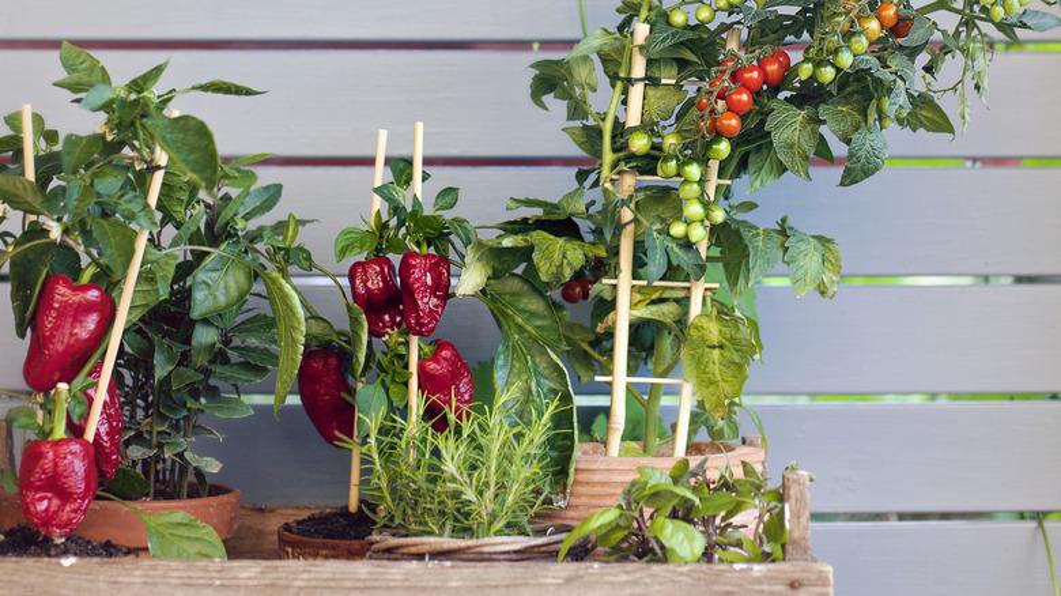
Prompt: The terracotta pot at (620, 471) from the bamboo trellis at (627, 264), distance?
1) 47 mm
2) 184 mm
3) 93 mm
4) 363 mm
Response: 2

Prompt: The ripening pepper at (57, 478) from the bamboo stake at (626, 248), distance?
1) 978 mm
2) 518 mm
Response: 2

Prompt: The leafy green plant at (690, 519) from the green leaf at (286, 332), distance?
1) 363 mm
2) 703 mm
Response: 1

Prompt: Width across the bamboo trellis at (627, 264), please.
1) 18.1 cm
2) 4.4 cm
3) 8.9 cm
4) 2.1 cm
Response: 3

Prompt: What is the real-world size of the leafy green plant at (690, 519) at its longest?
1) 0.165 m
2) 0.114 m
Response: 1

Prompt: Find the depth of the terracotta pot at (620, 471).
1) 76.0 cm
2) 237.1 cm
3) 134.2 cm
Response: 3

